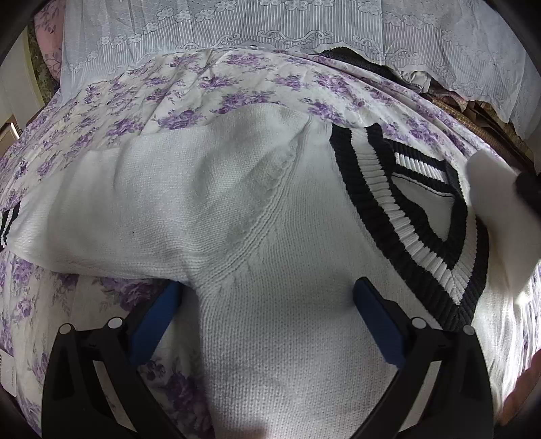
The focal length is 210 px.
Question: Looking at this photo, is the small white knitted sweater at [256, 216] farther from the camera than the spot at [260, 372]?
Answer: Yes

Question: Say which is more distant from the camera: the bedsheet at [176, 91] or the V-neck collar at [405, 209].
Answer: bedsheet

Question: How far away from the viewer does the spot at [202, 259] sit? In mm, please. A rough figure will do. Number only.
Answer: 100

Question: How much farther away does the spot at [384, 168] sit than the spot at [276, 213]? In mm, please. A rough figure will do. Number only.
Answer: 45

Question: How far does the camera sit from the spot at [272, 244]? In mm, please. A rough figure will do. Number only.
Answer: 110

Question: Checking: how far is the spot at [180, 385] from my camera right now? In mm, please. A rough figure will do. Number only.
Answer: 69

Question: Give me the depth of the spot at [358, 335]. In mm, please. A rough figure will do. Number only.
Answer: 92

